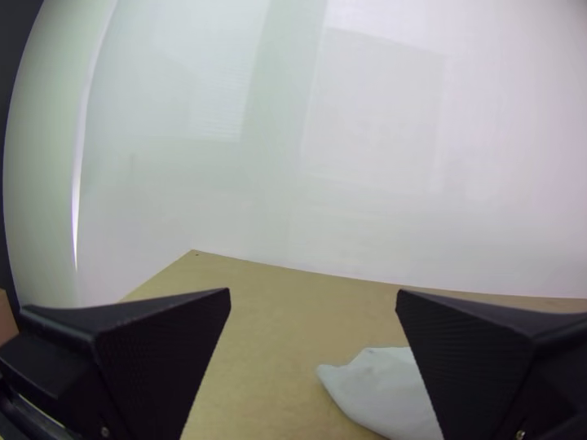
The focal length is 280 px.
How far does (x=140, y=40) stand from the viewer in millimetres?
528

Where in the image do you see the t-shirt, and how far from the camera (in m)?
[384, 388], 0.238 m

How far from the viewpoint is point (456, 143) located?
511 millimetres

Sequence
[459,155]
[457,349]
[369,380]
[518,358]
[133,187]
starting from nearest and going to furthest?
[518,358], [457,349], [369,380], [459,155], [133,187]

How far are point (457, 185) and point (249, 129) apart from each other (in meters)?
0.451

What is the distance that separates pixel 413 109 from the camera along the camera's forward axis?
1.672 feet

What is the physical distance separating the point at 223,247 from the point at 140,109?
0.383 meters

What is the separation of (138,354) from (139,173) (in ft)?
2.077

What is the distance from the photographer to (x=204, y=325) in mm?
83

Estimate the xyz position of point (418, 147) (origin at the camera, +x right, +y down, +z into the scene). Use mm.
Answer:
(253, -149, 522)

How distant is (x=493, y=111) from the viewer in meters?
0.488

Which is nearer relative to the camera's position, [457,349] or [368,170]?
[457,349]

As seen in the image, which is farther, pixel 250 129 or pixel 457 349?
pixel 250 129

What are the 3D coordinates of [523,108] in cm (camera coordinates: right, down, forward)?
(55.2, -27.8, 47.5)

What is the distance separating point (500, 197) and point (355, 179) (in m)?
0.351

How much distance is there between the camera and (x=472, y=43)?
1.516 feet

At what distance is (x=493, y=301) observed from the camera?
0.495m

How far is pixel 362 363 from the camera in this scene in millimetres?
276
